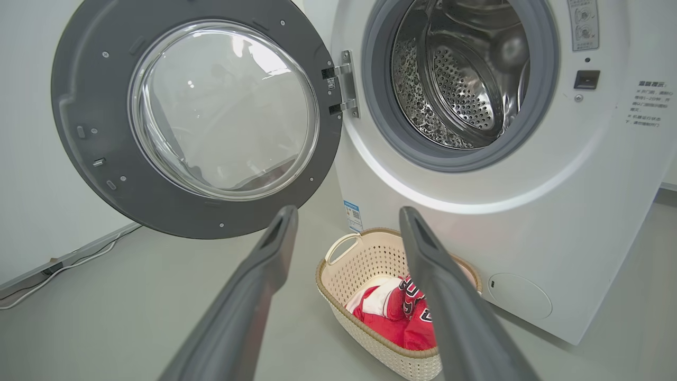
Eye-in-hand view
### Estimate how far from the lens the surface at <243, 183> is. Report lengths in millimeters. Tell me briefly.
I'd estimate 453mm.

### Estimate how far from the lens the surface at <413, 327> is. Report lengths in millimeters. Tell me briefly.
I'd estimate 424mm.

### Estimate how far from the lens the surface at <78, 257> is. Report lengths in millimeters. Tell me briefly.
I'd estimate 985mm.

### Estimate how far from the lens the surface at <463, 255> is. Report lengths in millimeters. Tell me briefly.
I'd estimate 488mm.

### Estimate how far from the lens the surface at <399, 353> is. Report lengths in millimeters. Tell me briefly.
I'd estimate 372mm.

